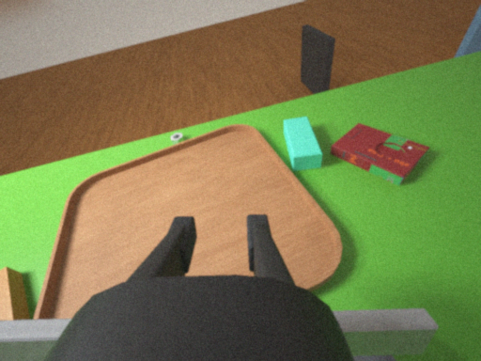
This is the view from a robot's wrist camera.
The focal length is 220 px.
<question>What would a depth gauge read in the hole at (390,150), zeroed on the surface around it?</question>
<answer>around 0.3 centimetres</answer>
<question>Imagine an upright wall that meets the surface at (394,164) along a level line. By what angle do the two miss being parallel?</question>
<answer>around 90 deg</answer>
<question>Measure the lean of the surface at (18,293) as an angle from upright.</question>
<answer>around 0 deg</answer>
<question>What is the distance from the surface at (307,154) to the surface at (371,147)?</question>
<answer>around 7.9 centimetres</answer>
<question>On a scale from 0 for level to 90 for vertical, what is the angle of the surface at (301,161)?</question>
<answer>around 89 deg</answer>
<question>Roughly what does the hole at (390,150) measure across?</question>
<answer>around 3.0 centimetres</answer>
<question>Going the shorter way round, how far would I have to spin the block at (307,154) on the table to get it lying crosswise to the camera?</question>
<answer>around 89 deg</answer>
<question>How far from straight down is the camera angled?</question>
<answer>around 44 deg</answer>
